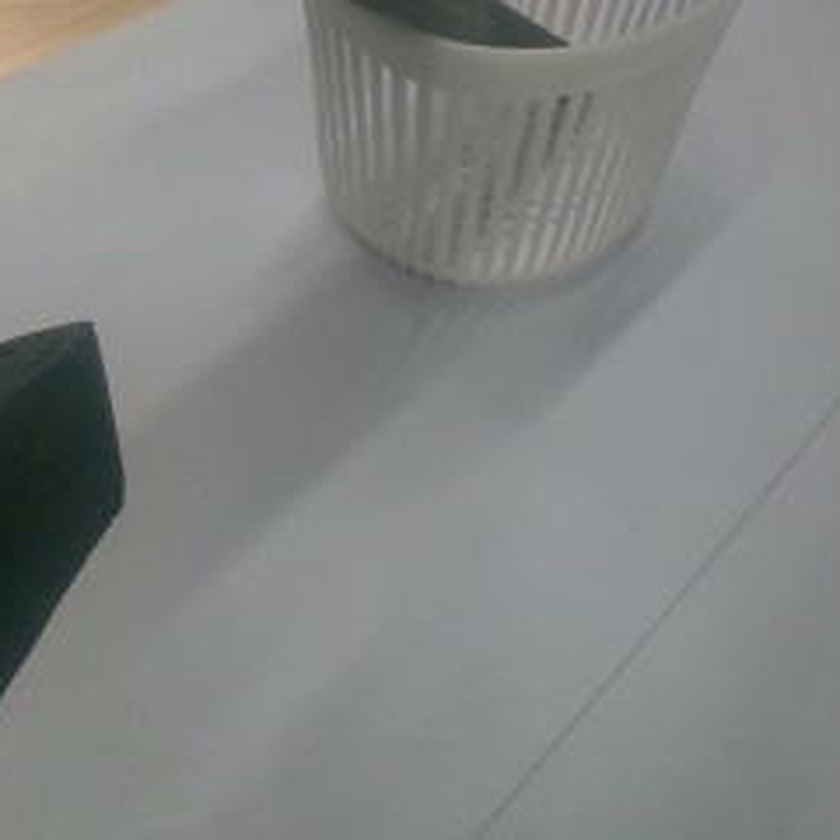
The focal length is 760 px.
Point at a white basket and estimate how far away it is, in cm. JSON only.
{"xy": [491, 148], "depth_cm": 19.3}
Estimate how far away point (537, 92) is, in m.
0.176
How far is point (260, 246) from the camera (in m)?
0.254
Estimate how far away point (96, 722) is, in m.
0.178
